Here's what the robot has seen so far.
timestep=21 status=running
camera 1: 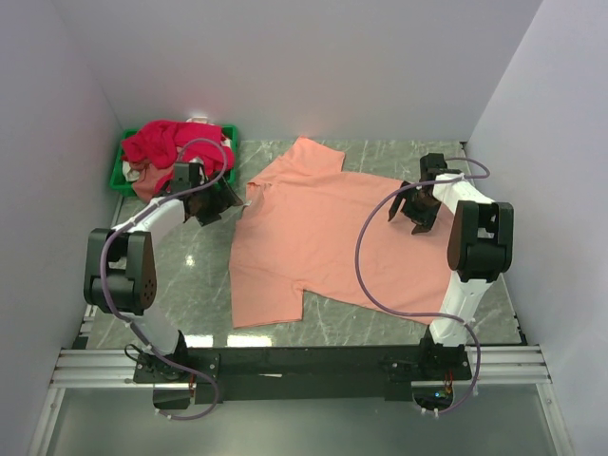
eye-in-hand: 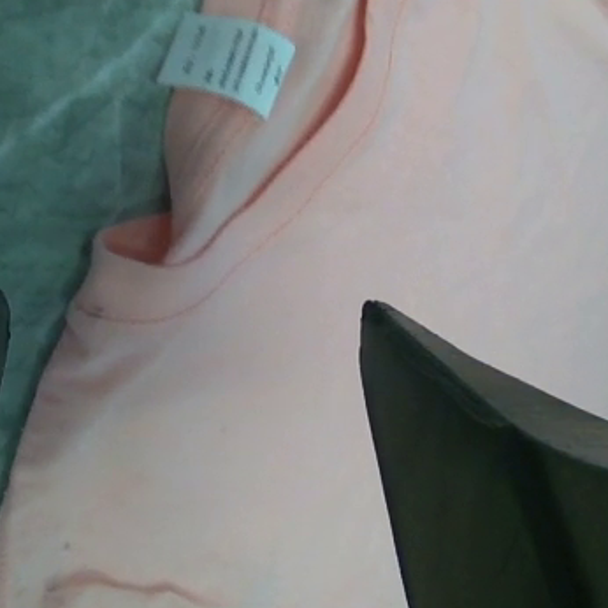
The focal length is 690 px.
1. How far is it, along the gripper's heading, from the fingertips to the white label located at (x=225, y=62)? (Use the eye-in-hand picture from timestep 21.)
7.9 centimeters.
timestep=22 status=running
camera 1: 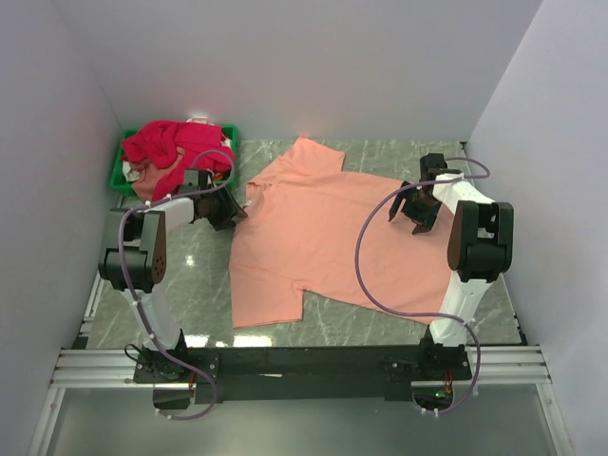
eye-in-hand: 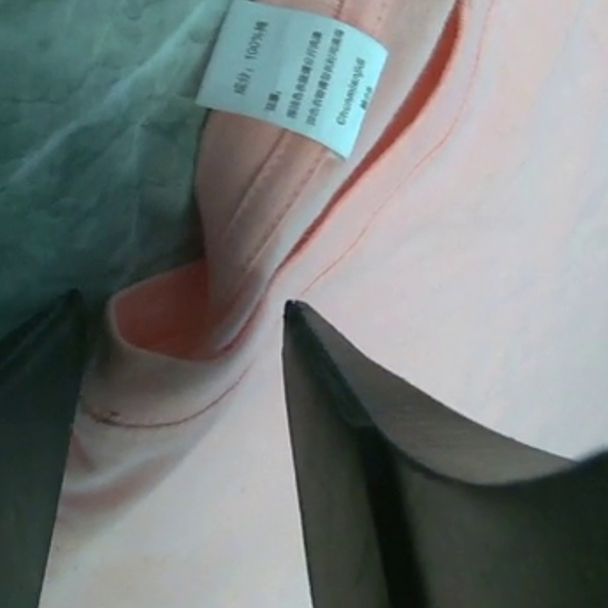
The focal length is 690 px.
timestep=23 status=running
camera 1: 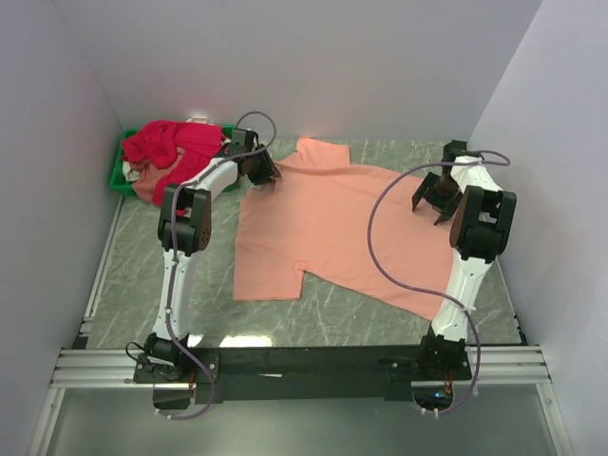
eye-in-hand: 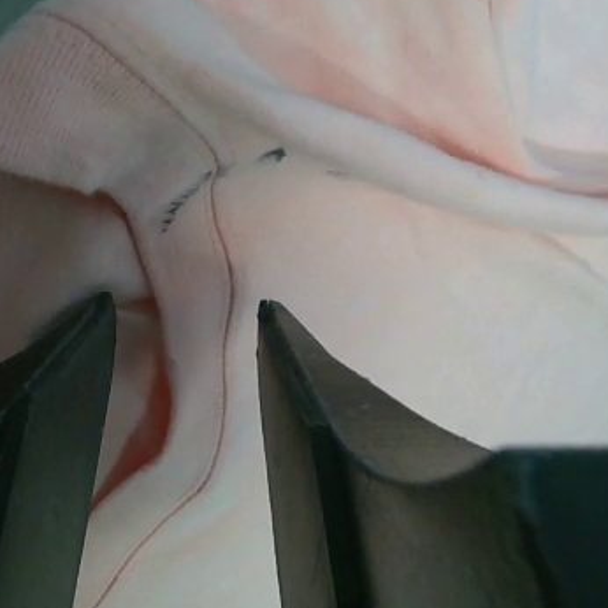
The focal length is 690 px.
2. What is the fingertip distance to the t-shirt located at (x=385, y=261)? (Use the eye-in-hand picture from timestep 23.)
7.9 centimeters.
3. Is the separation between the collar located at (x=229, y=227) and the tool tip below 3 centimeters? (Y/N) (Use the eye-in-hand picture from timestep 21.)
N.
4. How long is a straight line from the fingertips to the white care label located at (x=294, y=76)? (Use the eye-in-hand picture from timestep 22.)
5.5 centimeters.
